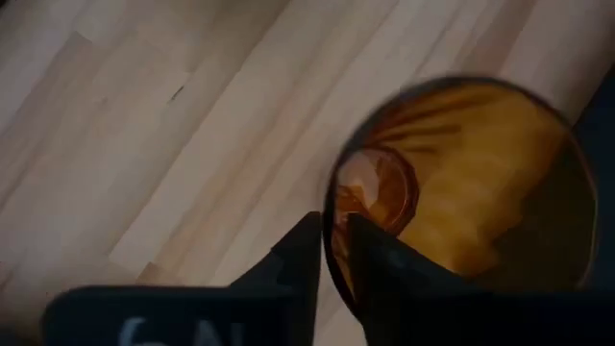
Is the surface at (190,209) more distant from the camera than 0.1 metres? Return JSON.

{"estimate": true}

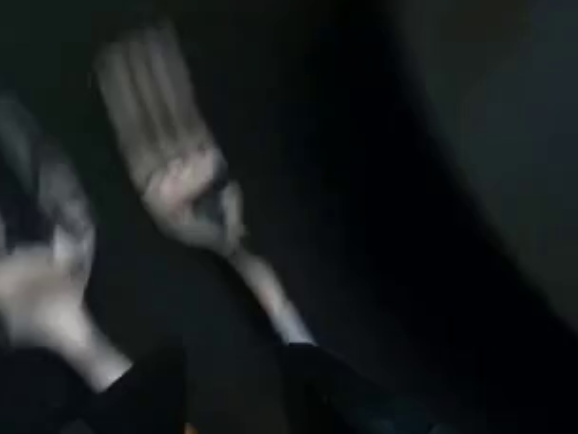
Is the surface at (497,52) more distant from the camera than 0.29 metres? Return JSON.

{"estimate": false}

